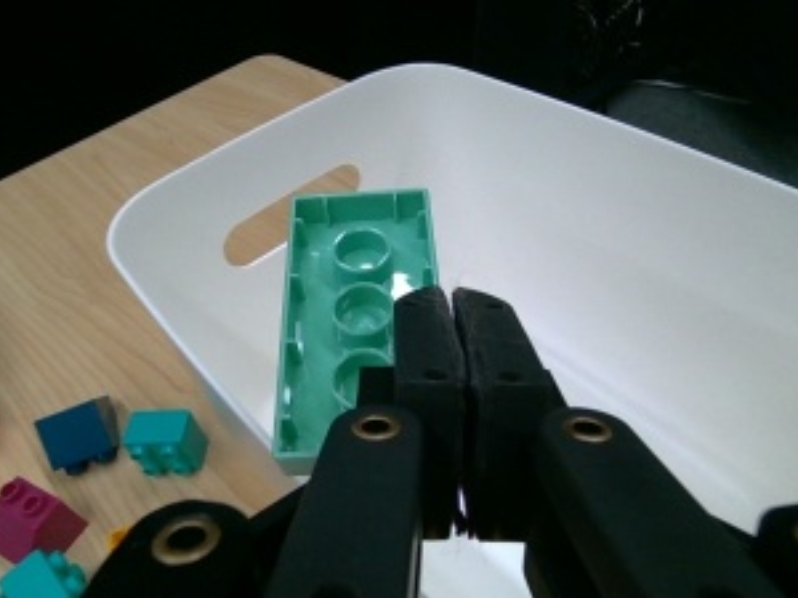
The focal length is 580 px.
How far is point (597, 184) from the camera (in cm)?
25.1
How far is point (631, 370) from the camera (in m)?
0.295
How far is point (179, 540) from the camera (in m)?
0.057
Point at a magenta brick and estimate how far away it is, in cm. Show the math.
Pixel: (35, 524)
Opposite edges: (12, 558), (50, 494)
Apparent span = √((50 − 12)² + (558 − 494)²) = 74 px
Real span ≈ 3.5 cm
Distance = focal length × real span ÷ apparent span = 580 × 3.5 ÷ 74 = 27.4 cm
